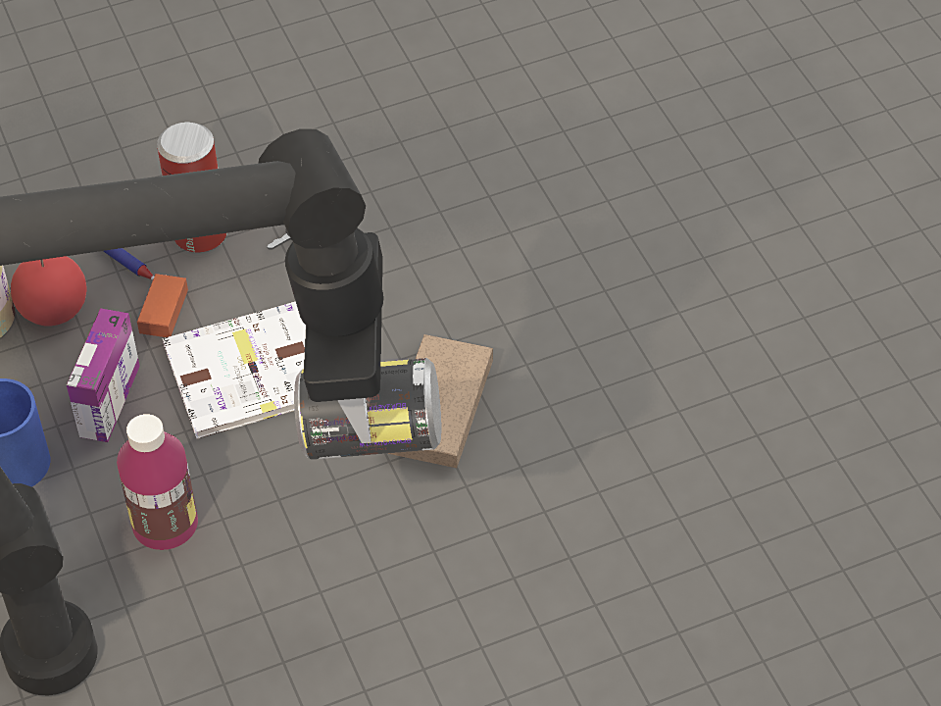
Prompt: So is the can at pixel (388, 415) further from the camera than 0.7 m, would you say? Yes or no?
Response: Yes.

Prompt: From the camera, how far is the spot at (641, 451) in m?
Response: 1.93

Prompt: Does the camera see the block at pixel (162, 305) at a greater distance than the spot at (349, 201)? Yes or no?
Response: Yes.

